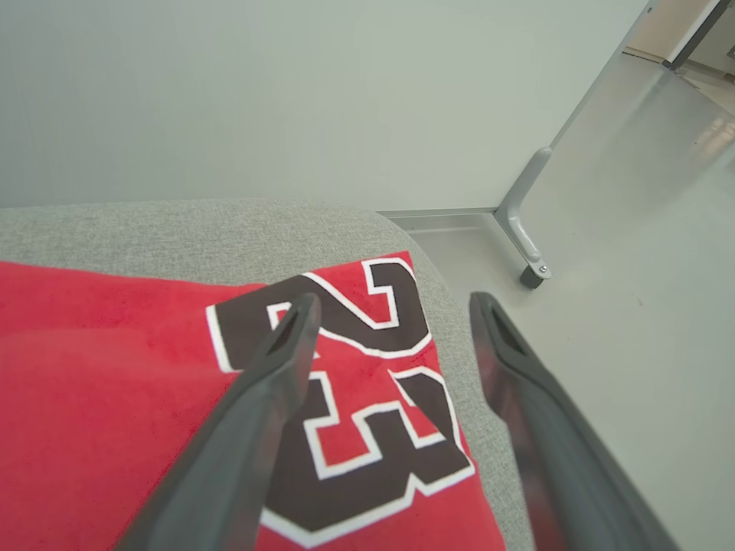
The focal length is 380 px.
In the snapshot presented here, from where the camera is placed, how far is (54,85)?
39.8 centimetres

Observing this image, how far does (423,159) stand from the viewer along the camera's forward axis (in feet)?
2.226

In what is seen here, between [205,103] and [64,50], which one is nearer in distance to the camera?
[64,50]

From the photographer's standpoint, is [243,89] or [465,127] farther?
[465,127]

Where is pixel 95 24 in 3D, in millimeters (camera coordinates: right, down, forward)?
(-274, -253, 372)

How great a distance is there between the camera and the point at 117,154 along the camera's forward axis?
481 mm

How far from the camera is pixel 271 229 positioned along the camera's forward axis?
0.791ft

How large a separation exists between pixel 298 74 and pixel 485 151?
39.5 centimetres

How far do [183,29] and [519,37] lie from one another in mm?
468

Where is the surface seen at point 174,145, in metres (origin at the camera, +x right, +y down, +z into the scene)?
(-0.254, -0.171, 0.499)

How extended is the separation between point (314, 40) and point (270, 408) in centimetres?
50.5

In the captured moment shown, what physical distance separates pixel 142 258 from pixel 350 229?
12.6cm

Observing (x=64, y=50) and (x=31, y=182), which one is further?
(x=31, y=182)

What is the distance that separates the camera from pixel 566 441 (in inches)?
2.50

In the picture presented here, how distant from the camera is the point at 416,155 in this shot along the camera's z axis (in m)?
0.666

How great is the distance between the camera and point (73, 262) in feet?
0.629

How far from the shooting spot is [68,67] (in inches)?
15.42
